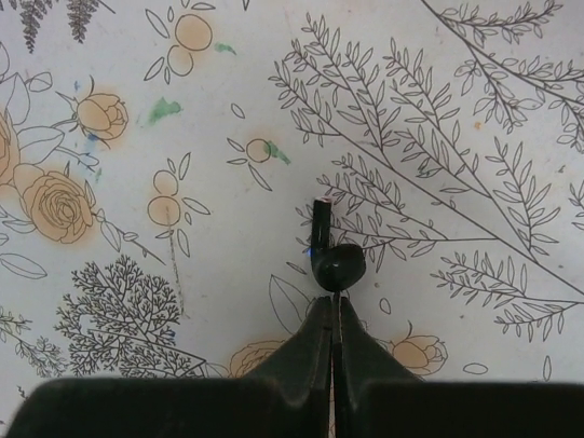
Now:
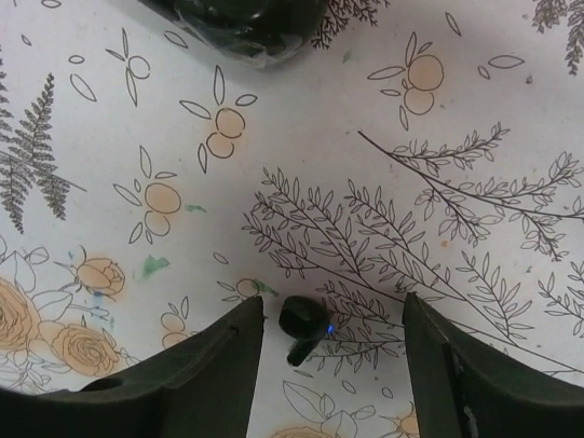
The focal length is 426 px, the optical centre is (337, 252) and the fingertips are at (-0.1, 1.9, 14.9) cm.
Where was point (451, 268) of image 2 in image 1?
[481, 155]
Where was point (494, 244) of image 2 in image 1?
[530, 133]
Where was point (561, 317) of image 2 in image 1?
out of view
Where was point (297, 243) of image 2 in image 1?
[323, 103]
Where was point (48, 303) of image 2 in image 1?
[34, 142]
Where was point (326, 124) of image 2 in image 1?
out of view
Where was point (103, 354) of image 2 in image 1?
[77, 214]
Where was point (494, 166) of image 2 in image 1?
[542, 44]
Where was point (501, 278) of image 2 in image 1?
[531, 176]
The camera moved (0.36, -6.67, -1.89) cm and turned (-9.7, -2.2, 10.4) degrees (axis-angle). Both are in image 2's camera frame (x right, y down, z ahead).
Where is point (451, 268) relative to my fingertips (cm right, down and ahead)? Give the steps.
Same point in image 1: (481, 155)
Lens distortion: small
Corrected for the turn = (481, 155) rotated by (9.7, 2.2, -10.4) degrees = (481, 45)
Parallax in y = 45 - 268 = -223 px
Pixels from centre = 45 - 252 = -207 px
Depth = (focal length * move down - pixels from centre * move ahead) / parallax = (426 * (-6.67) - (-207) * (-1.89)) / (-223) = (-2841.42 - 391.23) / (-223) = -3232.65 / (-223) = 14.5 cm
Right of the camera = (x - centre x) * depth / focal length = (451 - 337) * 14.5 / 426 = 3.9 cm
Down from the camera = (y - centre y) * depth / focal length = (268 - 252) * 14.5 / 426 = 0.5 cm
From the fingertips = (right, down, depth) - fingertips = (3.9, 0.5, 14.5) - (-0.1, 1.9, 14.9) = (4.0, -1.4, -0.4) cm
Between the fingers? maybe
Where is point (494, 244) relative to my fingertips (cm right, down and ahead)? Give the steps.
Same point in image 1: (530, 133)
Lens distortion: small
Corrected for the turn = (530, 133) rotated by (9.7, 2.2, -10.4) degrees = (531, 9)
Parallax in y = 9 - 244 = -235 px
Pixels from centre = 9 - 252 = -243 px
Depth = (focal length * move down - pixels from centre * move ahead) / parallax = (426 * (-6.67) - (-243) * (-1.89)) / (-235) = (-2841.42 - 459.27) / (-235) = -3300.69 / (-235) = 14.0 cm
Right of the camera = (x - centre x) * depth / focal length = (494 - 337) * 14.0 / 426 = 5.2 cm
Down from the camera = (y - centre y) * depth / focal length = (244 - 252) * 14.0 / 426 = -0.3 cm
From the fingertips = (right, down, depth) - fingertips = (5.2, -0.3, 14.0) - (-0.1, 1.9, 14.9) = (5.3, -2.2, -0.9) cm
Between the fingers? no
